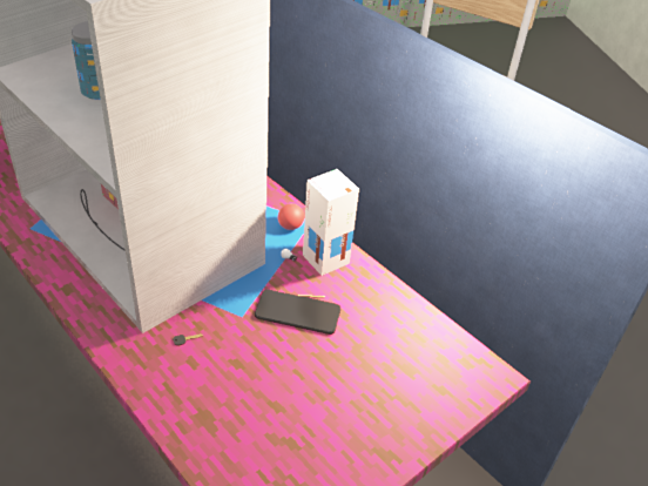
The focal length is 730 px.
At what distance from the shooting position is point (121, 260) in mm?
1422

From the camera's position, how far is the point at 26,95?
4.198 ft

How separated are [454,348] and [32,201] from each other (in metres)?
0.934

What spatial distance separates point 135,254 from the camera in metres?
1.184

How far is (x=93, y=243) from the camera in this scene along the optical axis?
4.760ft

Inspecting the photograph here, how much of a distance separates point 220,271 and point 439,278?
73.4cm

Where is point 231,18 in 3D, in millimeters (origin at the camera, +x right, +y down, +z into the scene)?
(-135, -330, 1054)

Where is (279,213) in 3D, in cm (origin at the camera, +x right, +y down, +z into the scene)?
(-9.2, -6.3, 151.9)

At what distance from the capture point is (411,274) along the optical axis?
1995 millimetres

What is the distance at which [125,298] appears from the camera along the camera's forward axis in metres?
1.348

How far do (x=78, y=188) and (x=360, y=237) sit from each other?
844mm

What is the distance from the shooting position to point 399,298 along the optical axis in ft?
4.666

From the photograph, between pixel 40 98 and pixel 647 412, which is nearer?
pixel 40 98

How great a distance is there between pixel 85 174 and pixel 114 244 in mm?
255

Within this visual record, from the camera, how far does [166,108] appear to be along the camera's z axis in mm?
1059

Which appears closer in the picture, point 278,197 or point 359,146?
point 278,197
